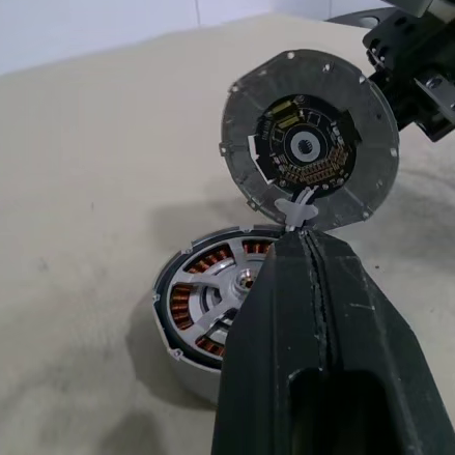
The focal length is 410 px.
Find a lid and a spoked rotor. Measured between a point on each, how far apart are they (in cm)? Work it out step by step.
Lid: pixel (309, 150), depth ≈ 18.2 cm
Spoked rotor: pixel (229, 291), depth ≈ 18.2 cm
Difference across the image ≈ 7.3 cm
Depth difference = 18.2 - 18.2 = 0.0 cm
Total distance = sqrt(difference across the image^2 + depth difference^2) = sqrt(7.3^2 + 0.0^2) = 7.3 cm
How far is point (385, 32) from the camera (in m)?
0.192
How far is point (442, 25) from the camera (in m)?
0.178
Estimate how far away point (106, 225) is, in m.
0.263
